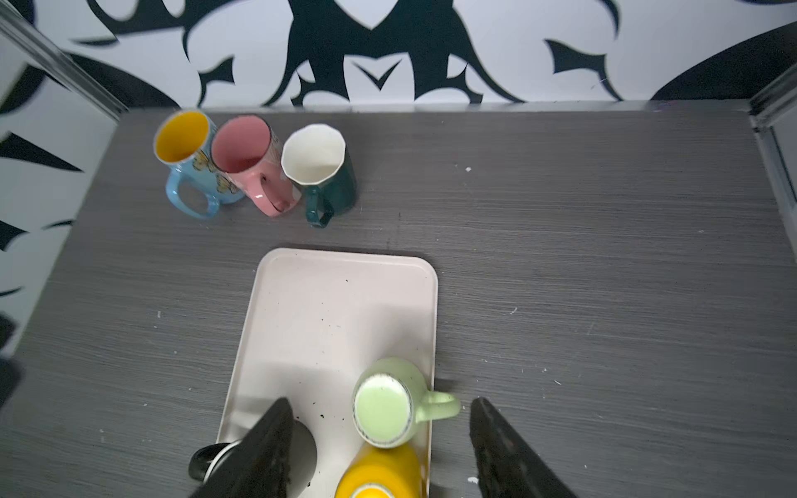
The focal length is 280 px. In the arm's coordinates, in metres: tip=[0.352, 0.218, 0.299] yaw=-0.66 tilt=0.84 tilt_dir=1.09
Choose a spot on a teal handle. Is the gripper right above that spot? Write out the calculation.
Teal handle: at (319, 211)
Spot straight below the gripper: (416, 378)
Gap right in the picture ≈ -0.112 m
Gap up in the picture ≈ 0.183 m
Picture right, in the arm's axes = (cos(yaw), sin(yaw)) = (cos(-0.66), sin(-0.66)) = (0.790, -0.613)
Picture up, in the arm's axes = (-sin(yaw), cos(yaw)) = (0.613, 0.790)
Move = gap right × picture right + gap up × picture up = -0.112 × (0.790, -0.613) + 0.183 × (0.613, 0.790) = (0.024, 0.213) m
Goal = tip + move = (0.352, 0.218) + (0.024, 0.213) = (0.376, 0.431) m
Length of the move = √(0.024² + 0.213²) = 0.214 m
Lined up (within 0.02 m)? 0.214 ≥ 0.02, so no
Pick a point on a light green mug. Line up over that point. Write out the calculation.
Light green mug: at (394, 401)
Spot straight below the gripper: (416, 378)
Gap right in the picture ≈ -0.019 m
Gap up in the picture ≈ -0.017 m
Picture right, in the arm's axes = (cos(yaw), sin(yaw)) = (cos(-0.66), sin(-0.66)) = (0.790, -0.613)
Picture up, in the arm's axes = (-sin(yaw), cos(yaw)) = (0.613, 0.790)
Move = gap right × picture right + gap up × picture up = -0.019 × (0.790, -0.613) + (-0.017) × (0.613, 0.790) = (-0.025, -0.002) m
Goal = tip + move = (0.352, 0.218) + (-0.025, -0.002) = (0.327, 0.216) m
Length of the move = √((-0.025)² + (-0.002)²) = 0.025 m
Already lined up (within 0.02 m)? 0.025 ≥ 0.02, so no
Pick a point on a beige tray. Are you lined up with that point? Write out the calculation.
Beige tray: at (341, 310)
Spot straight below the gripper: (416, 378)
Gap right in the picture ≈ -0.106 m
Gap up in the picture ≈ 0.081 m
Picture right, in the arm's axes = (cos(yaw), sin(yaw)) = (cos(-0.66), sin(-0.66)) = (0.790, -0.613)
Picture up, in the arm's axes = (-sin(yaw), cos(yaw)) = (0.613, 0.790)
Move = gap right × picture right + gap up × picture up = -0.106 × (0.790, -0.613) + 0.081 × (0.613, 0.790) = (-0.034, 0.129) m
Goal = tip + move = (0.352, 0.218) + (-0.034, 0.129) = (0.318, 0.347) m
Length of the move = √((-0.034)² + 0.129²) = 0.133 m
Lined up (within 0.02 m)? 0.133 ≥ 0.02, so no
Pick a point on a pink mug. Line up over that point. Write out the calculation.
Pink mug: at (245, 149)
Spot straight below the gripper: (416, 378)
Gap right in the picture ≈ -0.227 m
Gap up in the picture ≈ 0.283 m
Picture right, in the arm's axes = (cos(yaw), sin(yaw)) = (cos(-0.66), sin(-0.66)) = (0.790, -0.613)
Picture up, in the arm's axes = (-sin(yaw), cos(yaw)) = (0.613, 0.790)
Move = gap right × picture right + gap up × picture up = -0.227 × (0.790, -0.613) + 0.283 × (0.613, 0.790) = (-0.006, 0.363) m
Goal = tip + move = (0.352, 0.218) + (-0.006, 0.363) = (0.346, 0.581) m
Length of the move = √((-0.006)² + 0.363²) = 0.363 m
Already lined up (within 0.02 m)? 0.363 ≥ 0.02, so no
